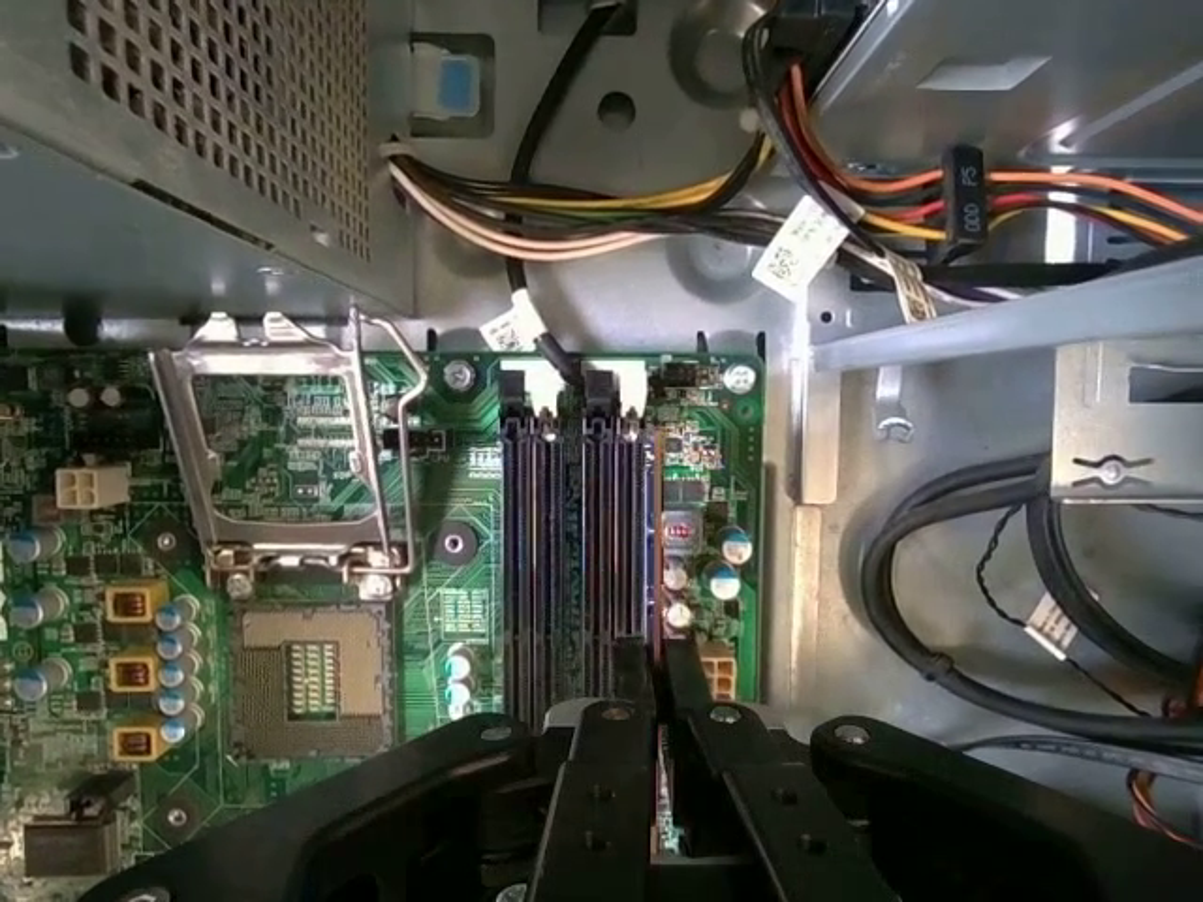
Operator: Quick check: width of the open processor socket @ (303, 679) (centimetres)?
Robot: 4.0cm
Operator: Checking: how far is the ram @ (656, 545) from the open processor socket @ (303, 679) (centimetres)?
Robot: Best guess: 10.0cm.
